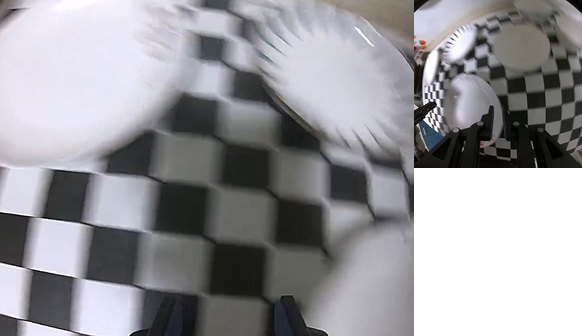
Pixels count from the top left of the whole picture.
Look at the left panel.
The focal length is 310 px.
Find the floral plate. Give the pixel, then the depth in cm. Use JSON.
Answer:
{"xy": [394, 314], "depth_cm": 18.2}

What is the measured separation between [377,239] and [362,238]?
14mm

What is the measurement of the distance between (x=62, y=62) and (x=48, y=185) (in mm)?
118

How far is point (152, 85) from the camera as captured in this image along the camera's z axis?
23.9cm

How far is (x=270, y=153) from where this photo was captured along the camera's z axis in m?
0.224

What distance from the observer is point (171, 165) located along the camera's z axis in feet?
0.701

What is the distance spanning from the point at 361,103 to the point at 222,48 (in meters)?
0.136

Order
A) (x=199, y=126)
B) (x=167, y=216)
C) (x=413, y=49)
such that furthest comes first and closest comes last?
(x=413, y=49) → (x=199, y=126) → (x=167, y=216)

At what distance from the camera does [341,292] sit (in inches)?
7.39

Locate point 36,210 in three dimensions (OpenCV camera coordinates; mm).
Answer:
(-122, 25, 193)

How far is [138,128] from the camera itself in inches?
8.77

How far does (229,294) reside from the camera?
0.600 ft

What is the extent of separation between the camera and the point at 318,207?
8.30 inches

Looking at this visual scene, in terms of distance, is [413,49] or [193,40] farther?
[413,49]

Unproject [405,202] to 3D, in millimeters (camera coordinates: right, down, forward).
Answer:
(169, 23, 220)

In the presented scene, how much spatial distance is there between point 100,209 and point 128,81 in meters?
0.108

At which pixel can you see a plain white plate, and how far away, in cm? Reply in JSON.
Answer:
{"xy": [69, 80], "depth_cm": 23.8}

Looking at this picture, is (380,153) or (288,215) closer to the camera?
(288,215)

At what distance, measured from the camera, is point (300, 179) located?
0.715 feet
